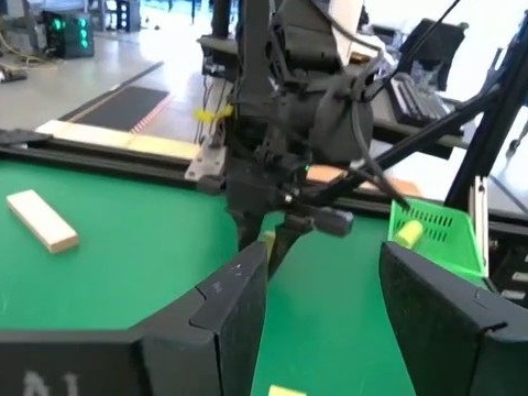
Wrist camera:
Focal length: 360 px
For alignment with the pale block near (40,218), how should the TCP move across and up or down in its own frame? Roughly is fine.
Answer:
Left 31 cm, down 11 cm.
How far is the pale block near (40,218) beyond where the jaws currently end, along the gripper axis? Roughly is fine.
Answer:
Roughly 29 cm.
